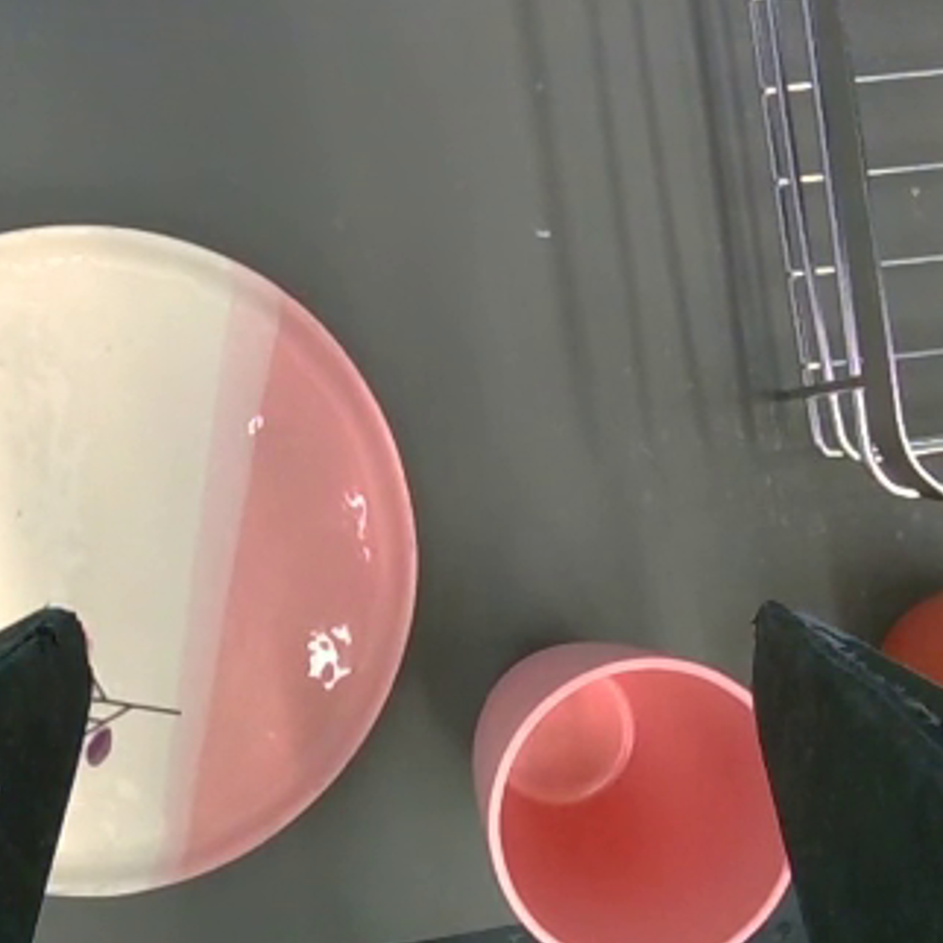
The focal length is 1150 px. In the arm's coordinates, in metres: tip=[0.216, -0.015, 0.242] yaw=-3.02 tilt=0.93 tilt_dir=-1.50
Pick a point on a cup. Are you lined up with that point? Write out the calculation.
Cup: pixel (622, 786)
Going straight down, the gripper lands at: (370, 585)
Error right in the picture ~ 0.082 m
Error up in the picture ~ -0.064 m
Picture right, in the arm's axes = (cos(yaw), sin(yaw)) = (cos(-3.02), sin(-3.02)) = (-0.993, -0.121)
Picture up, in the arm's axes = (-sin(yaw), cos(yaw)) = (0.121, -0.993)
Move = error right * picture right + error up * picture up = 0.082 * (-0.993, -0.121) + (-0.064) * (0.121, -0.993) = (-0.089, 0.054) m
New position = tip + move = (0.216, -0.015) + (-0.089, 0.054) = (0.127, 0.039) m
Length of the move = sqrt((-0.089)**2 + 0.054**2) = 0.104 m
Lined up (within 0.02 m)? 0.104 >= 0.02, so no
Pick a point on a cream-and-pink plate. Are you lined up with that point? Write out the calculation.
Cream-and-pink plate: pixel (89, 420)
Going straight down, the gripper lands at: (370, 585)
Error right in the picture ~ -0.088 m
Error up in the picture ~ 0.052 m
Picture right, in the arm's axes = (cos(yaw), sin(yaw)) = (cos(-3.02), sin(-3.02)) = (-0.993, -0.121)
Picture up, in the arm's axes = (-sin(yaw), cos(yaw)) = (0.121, -0.993)
Move = error right * picture right + error up * picture up = -0.088 * (-0.993, -0.121) + 0.052 * (0.121, -0.993) = (0.094, -0.041) m
New position = tip + move = (0.216, -0.015) + (0.094, -0.041) = (0.310, -0.056) m
Length of the move = sqrt(0.094**2 + (-0.041)**2) = 0.103 m
Lined up (within 0.02 m)? 0.103 >= 0.02, so no
